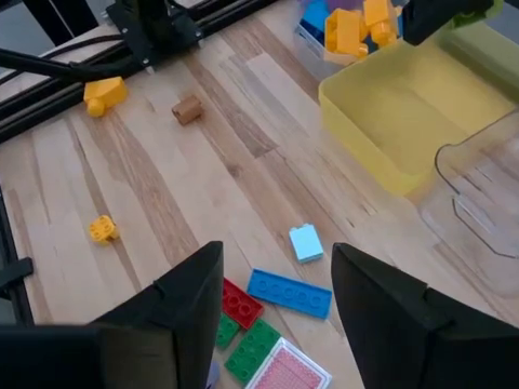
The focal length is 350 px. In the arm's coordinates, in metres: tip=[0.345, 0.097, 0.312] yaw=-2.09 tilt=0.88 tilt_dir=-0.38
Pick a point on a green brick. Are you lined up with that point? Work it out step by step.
Green brick: at (253, 349)
Going straight down, the gripper lands at: (302, 352)
Offset right in the picture ≈ -0.053 m
Offset up in the picture ≈ 0.003 m
Picture right, in the arm's axes = (cos(yaw), sin(yaw)) = (cos(-2.09), sin(-2.09)) = (-0.496, -0.868)
Picture up, in the arm's axes = (-sin(yaw), cos(yaw)) = (0.868, -0.496)
Move = offset right × picture right + offset up × picture up = -0.053 × (-0.496, -0.868) + 0.003 × (0.868, -0.496) = (0.029, 0.045) m
New position = tip + move = (0.345, 0.097) + (0.029, 0.045) = (0.374, 0.142) m
Length of the move = √(0.029² + 0.045²) = 0.054 m
Lined up (within 0.02 m)? 0.054 ≥ 0.02, so no
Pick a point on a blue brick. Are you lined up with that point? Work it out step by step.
Blue brick: at (278, 290)
Going straight down, the gripper lands at: (302, 352)
Offset right in the picture ≈ -0.024 m
Offset up in the picture ≈ 0.068 m
Picture right, in the arm's axes = (cos(yaw), sin(yaw)) = (cos(-2.09), sin(-2.09)) = (-0.496, -0.868)
Picture up, in the arm's axes = (-sin(yaw), cos(yaw)) = (0.868, -0.496)
Move = offset right × picture right + offset up × picture up = -0.024 × (-0.496, -0.868) + 0.068 × (0.868, -0.496) = (0.071, -0.013) m
New position = tip + move = (0.345, 0.097) + (0.071, -0.013) = (0.416, 0.084) m
Length of the move = √(0.071² + (-0.013)²) = 0.072 m
Lined up (within 0.02 m)? 0.072 ≥ 0.02, so no
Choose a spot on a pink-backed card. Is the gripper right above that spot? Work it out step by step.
Pink-backed card: at (287, 372)
Going straight down, the gripper lands at: (302, 352)
Offset right in the picture ≈ -0.018 m
Offset up in the picture ≈ -0.018 m
Picture right, in the arm's axes = (cos(yaw), sin(yaw)) = (cos(-2.09), sin(-2.09)) = (-0.496, -0.868)
Picture up, in the arm's axes = (-sin(yaw), cos(yaw)) = (0.868, -0.496)
Move = offset right × picture right + offset up × picture up = -0.018 × (-0.496, -0.868) + (-0.018) × (0.868, -0.496) = (-0.007, 0.025) m
New position = tip + move = (0.345, 0.097) + (-0.007, 0.025) = (0.338, 0.122) m
Length of the move = √((-0.007)² + 0.025²) = 0.026 m
Lined up (within 0.02 m)? 0.026 ≥ 0.02, so no
